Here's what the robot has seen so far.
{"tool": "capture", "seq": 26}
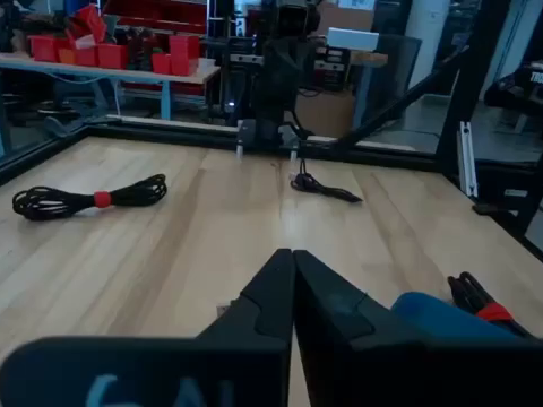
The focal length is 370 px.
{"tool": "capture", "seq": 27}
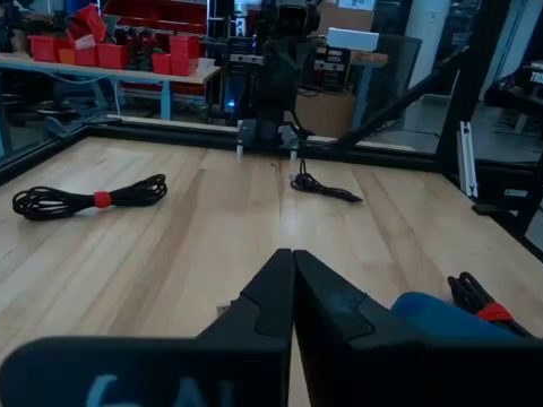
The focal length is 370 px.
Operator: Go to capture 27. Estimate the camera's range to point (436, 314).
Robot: It's 0.26m away.
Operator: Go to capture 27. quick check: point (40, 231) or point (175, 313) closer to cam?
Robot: Point (175, 313) is the nearer one.
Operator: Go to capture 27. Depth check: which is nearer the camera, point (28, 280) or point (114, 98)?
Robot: Point (28, 280) is nearer the lens.
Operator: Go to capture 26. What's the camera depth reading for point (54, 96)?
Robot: Its depth is about 3.51m.
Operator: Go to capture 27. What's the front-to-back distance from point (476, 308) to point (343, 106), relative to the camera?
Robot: Point (343, 106) is 2.04m farther back.
